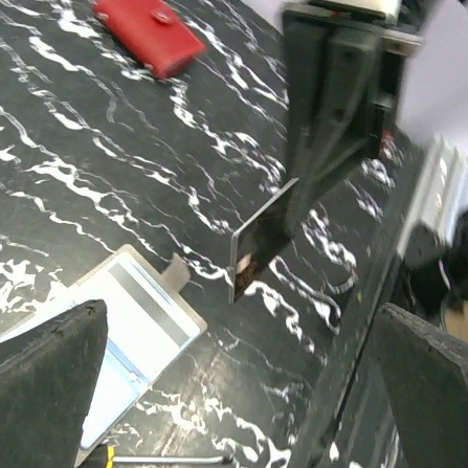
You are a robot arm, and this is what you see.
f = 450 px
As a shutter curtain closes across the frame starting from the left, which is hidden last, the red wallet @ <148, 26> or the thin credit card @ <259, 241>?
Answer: the thin credit card
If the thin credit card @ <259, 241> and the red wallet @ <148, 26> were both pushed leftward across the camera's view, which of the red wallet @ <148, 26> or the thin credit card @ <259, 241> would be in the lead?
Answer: the red wallet
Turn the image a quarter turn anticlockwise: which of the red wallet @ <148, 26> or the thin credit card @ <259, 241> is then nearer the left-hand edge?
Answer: the red wallet
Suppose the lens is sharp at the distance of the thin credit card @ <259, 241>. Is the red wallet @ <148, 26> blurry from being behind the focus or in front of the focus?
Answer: behind the focus
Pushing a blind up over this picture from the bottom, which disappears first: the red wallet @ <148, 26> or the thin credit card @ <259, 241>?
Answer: the thin credit card
